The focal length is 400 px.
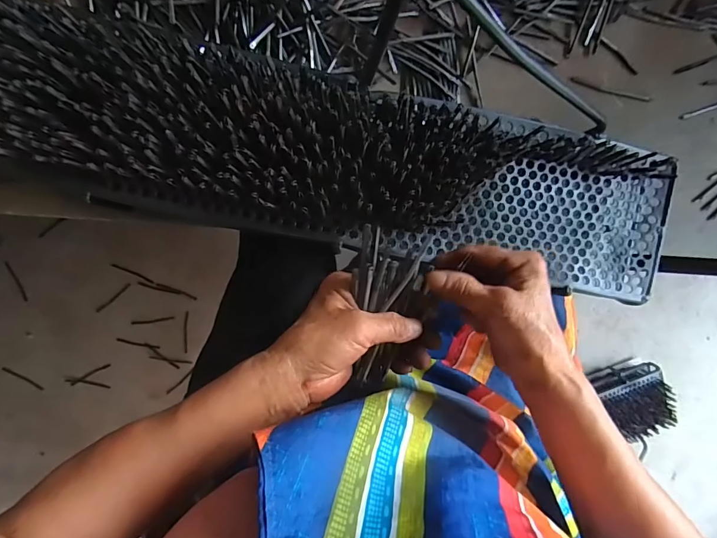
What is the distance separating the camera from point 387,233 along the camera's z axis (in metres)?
0.36

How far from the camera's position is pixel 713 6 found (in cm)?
47.1

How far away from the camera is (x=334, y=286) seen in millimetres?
300

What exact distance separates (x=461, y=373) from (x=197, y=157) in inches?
13.06

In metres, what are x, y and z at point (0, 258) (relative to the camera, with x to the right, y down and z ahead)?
(-0.807, -0.023, 0.872)

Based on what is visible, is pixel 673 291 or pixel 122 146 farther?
pixel 673 291

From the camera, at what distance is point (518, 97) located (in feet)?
1.48

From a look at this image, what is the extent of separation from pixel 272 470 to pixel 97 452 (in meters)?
0.14

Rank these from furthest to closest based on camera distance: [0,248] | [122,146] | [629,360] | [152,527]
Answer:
[629,360], [0,248], [122,146], [152,527]

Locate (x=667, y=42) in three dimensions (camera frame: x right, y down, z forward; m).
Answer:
(0.359, -0.263, 0.472)

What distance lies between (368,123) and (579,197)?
0.22 m

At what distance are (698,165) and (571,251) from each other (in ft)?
0.82

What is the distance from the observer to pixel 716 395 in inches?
44.82

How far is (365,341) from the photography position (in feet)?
0.90

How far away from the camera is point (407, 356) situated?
0.31m

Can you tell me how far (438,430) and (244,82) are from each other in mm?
300

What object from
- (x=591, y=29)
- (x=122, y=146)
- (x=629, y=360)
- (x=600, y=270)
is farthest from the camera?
(x=629, y=360)

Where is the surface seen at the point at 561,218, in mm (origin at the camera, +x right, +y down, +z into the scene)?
(195, -48, 388)

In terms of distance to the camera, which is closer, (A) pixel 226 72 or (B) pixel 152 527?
(B) pixel 152 527

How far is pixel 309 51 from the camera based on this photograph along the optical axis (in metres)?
0.40

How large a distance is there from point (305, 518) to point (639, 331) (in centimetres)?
118.9

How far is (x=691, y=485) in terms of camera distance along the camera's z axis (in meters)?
1.14

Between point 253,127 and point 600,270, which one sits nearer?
point 253,127
